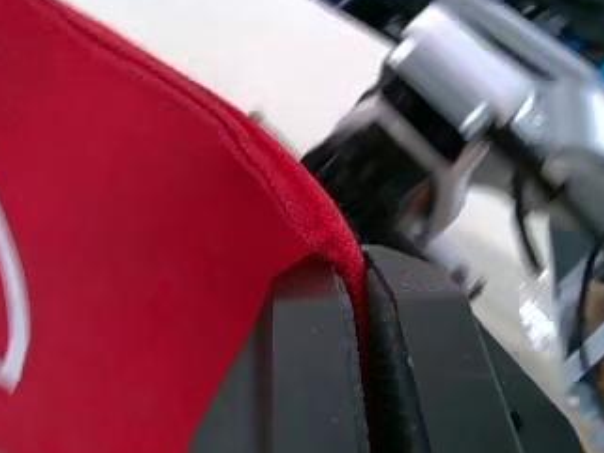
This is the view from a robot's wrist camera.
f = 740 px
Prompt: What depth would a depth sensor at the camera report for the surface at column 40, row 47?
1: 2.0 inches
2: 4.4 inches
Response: 2

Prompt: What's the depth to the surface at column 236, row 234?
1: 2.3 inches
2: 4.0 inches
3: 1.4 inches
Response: 2

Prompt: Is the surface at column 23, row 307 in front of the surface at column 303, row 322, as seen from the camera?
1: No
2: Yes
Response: 1

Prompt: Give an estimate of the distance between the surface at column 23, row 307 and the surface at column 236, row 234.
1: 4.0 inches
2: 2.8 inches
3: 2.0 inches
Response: 2

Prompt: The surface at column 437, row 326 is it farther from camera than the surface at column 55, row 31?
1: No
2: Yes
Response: 1

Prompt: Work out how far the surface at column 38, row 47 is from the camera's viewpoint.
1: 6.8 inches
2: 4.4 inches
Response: 2

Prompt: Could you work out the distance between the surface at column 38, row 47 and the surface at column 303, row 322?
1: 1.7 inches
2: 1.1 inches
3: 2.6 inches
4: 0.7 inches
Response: 3

